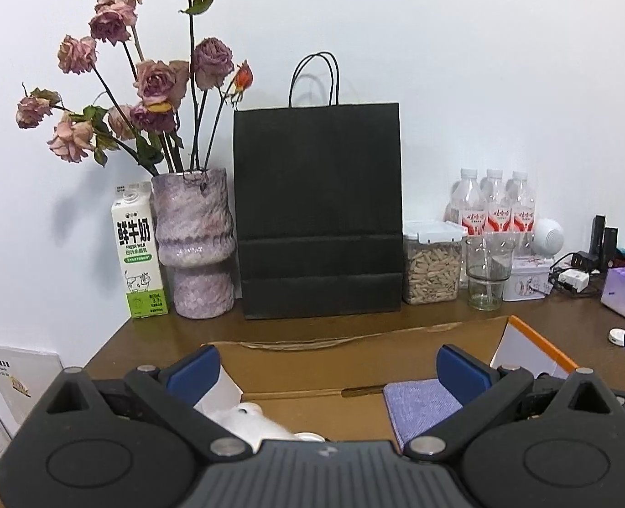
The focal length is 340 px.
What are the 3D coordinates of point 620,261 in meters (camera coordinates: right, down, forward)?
(0.763, 0.012, 0.587)

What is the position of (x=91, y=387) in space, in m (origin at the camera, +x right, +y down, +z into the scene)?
(-0.062, 0.037, 0.075)

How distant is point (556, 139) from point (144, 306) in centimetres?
91.0

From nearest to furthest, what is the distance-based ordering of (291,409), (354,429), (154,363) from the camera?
(354,429) < (291,409) < (154,363)

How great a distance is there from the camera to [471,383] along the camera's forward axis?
10.7 centimetres

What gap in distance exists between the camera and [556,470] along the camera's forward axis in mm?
40

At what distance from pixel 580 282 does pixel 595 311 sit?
98mm

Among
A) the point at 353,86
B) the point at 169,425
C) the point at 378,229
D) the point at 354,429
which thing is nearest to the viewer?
the point at 169,425

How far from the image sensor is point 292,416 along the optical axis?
12.20 inches

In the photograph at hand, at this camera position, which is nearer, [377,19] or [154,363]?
[154,363]

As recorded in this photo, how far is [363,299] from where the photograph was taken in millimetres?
536

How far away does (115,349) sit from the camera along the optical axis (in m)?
0.45

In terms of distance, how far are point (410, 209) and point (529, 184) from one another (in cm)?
28.2

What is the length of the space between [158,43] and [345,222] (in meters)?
0.52

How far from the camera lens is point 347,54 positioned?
549 mm

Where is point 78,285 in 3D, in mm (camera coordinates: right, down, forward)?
(-542, 68, 649)

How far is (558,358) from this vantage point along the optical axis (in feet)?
0.79

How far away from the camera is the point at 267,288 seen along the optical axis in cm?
53.3

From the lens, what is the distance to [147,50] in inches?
20.98

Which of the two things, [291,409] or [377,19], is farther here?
[377,19]

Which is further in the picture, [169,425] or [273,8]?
[273,8]

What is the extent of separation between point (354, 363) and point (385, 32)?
576 millimetres

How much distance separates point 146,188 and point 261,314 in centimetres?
29.7
